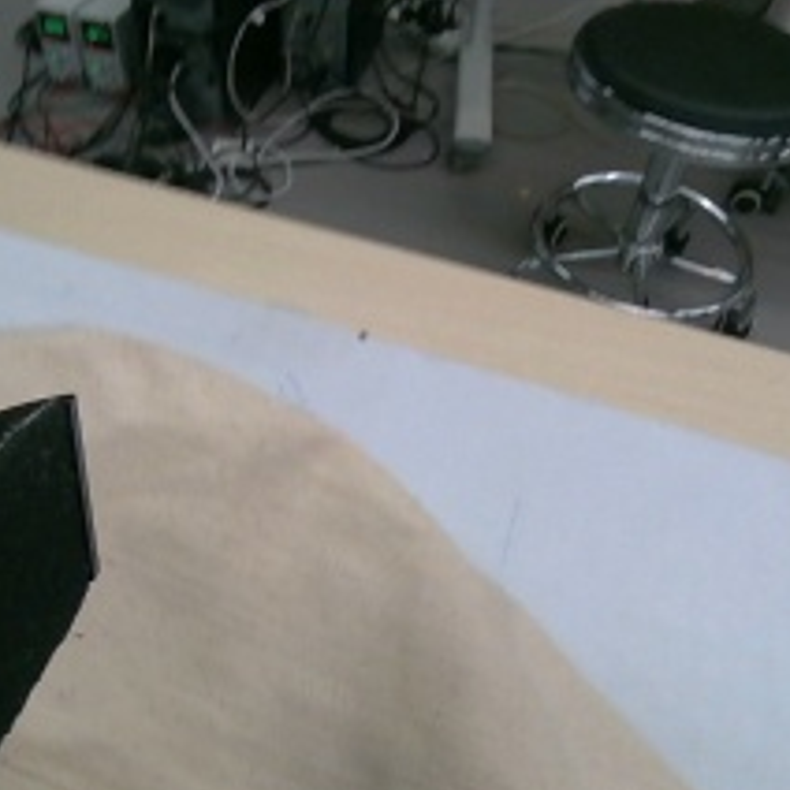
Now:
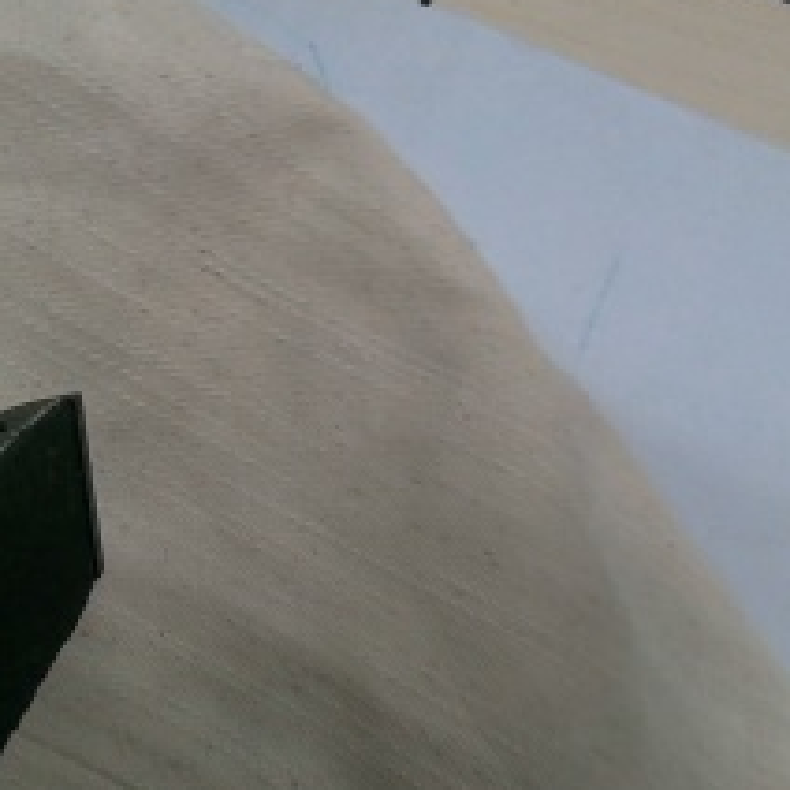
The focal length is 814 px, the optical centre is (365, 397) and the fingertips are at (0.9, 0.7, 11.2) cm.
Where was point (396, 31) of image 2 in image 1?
[345, 357]
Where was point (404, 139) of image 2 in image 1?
[360, 431]
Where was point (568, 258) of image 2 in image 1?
[484, 500]
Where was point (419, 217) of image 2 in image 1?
[383, 489]
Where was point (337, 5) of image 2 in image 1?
[301, 343]
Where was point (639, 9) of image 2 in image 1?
[511, 321]
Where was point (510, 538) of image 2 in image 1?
[465, 677]
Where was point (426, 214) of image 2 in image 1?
[387, 486]
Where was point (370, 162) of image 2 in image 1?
[351, 459]
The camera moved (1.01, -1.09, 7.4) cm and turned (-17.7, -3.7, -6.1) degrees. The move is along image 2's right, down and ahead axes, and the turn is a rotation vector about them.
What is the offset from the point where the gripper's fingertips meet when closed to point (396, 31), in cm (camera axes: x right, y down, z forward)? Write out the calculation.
In image 1: (345, 357)
Lens distortion: small
Without the rotation = (345, 357) rotated by (17.7, 3.7, 6.1) degrees = (417, 94)
Shift in y = 94 - 31 = 63 px
Pixels from centre = 94 - 397 = -303 px
Depth = (focal length · move down - pixels from centre · move ahead) / shift = (814 · (-1.09) - (-303) · 7.4) / 63 = (-887.26 - (-2242.2)) / 63 = 1354.94 / 63 = 21.5 cm
Right of the camera = (x - centre x) · depth / focal length = (396 - 365) · 21.5 / 814 = 0.8 cm
Down from the camera = (y - centre y) · depth / focal length = (31 - 397) · 21.5 / 814 = -9.7 cm
Offset = (right, down, depth) - fingertips = (0.8, -9.7, 21.5) - (0.9, 0.7, 11.2) = (-0.1, -10.4, 10.3) cm
Is that point where the fingertips would close? no
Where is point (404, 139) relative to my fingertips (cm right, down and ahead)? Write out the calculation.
In image 1: (360, 431)
Lens distortion: small
Without the rotation = (360, 431) rotated by (17.7, 3.7, 6.1) degrees = (424, 177)
Shift in y = 177 - 139 = 38 px
Pixels from centre = 177 - 397 = -220 px
Depth = (focal length · move down - pixels from centre · move ahead) / shift = (814 · (-1.09) - (-220) · 7.4) / 38 = (-887.26 - (-1628)) / 38 = 740.74 / 38 = 19.5 cm
Right of the camera = (x - centre x) · depth / focal length = (404 - 365) · 19.5 / 814 = 0.9 cm
Down from the camera = (y - centre y) · depth / focal length = (139 - 397) · 19.5 / 814 = -6.2 cm
Offset = (right, down, depth) - fingertips = (0.9, -6.2, 19.5) - (0.9, 0.7, 11.2) = (0.0, -6.9, 8.3) cm
Is that point where the fingertips would close? no
